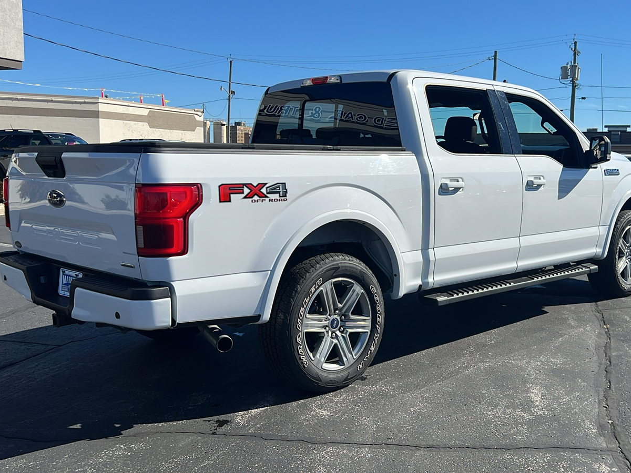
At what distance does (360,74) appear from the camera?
5.03 meters

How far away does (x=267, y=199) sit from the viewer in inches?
146

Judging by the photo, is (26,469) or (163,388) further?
(163,388)

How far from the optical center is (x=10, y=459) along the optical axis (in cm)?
340

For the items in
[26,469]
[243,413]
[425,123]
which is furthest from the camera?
[425,123]

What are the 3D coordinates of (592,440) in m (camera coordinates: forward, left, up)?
(3.40, -1.48, -1.09)

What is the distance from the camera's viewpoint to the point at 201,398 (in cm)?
417

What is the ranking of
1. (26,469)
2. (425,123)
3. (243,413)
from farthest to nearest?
(425,123)
(243,413)
(26,469)

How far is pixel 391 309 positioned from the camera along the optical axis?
631 cm

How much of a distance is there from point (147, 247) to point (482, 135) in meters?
2.96

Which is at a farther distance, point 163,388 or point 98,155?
point 163,388

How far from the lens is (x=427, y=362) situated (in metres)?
4.71

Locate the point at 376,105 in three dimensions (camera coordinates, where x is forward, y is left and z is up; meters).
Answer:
(4.86, -0.46, 0.98)

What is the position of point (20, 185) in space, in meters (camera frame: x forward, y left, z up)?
(4.40, 1.92, 0.34)

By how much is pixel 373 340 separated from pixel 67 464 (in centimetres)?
196

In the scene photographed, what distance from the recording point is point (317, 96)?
5.38 meters

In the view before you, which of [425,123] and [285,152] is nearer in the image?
[285,152]

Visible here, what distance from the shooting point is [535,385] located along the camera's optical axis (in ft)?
13.8

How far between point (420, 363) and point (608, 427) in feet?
4.78

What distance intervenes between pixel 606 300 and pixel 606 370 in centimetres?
230

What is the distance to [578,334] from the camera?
5339 millimetres

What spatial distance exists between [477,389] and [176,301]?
6.60ft

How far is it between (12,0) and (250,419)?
53.6 feet
